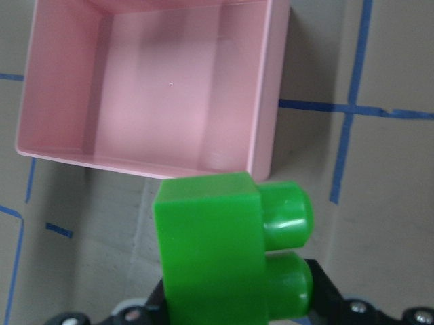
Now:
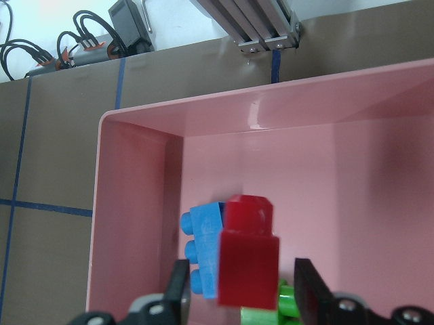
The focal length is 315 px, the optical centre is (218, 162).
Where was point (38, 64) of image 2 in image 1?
out of view
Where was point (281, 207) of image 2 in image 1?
[179, 70]
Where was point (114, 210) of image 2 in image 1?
[48, 57]
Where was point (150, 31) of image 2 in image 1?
out of view
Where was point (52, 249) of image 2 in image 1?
[2, 111]
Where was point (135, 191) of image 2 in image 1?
[69, 49]
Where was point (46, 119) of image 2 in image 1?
[4, 0]
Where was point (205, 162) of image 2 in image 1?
[129, 35]
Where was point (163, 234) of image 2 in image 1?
[91, 93]
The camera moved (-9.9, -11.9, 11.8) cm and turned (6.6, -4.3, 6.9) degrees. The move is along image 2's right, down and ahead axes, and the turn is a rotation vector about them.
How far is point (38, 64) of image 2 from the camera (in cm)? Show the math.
Same point in image 1: out of view, so can't triangulate
Depth by eye ~ 62.6 cm
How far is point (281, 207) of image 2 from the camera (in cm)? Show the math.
Same point in image 1: (179, 70)
Lens distortion: small
Without the rotation = (179, 70) rotated by (-6.6, 4.3, -6.9) degrees = (195, 112)
Shift in y = 112 - 207 = -95 px
Pixels from centre = 112 - 162 = -50 px
Depth = (focal length * move down - pixels from centre * move ahead) / shift = (315 * (-11.9) - (-50) * 11.8) / (-95) = (-3748.5 - (-590)) / (-95) = -3158.5 / (-95) = 33.2 cm
